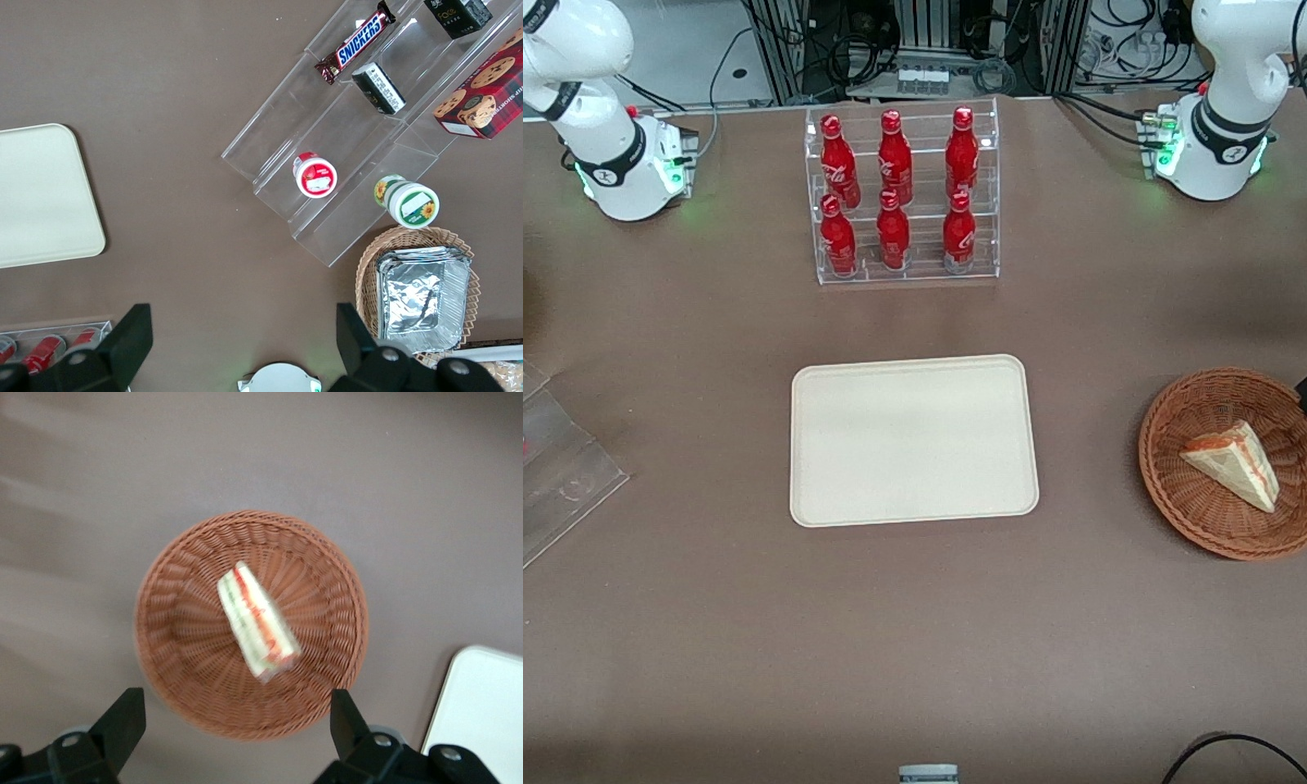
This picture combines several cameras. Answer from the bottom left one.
Question: distance gripper fingertips→the round reddish-brown wicker basket at 179,638 in cm? A rough figure will do. Leave out the unit.
Answer: 29

Question: how far is the sandwich at 257,624 away from the gripper tips
(Unit: cm) A rough figure will do. Leave out the unit.
Answer: 18

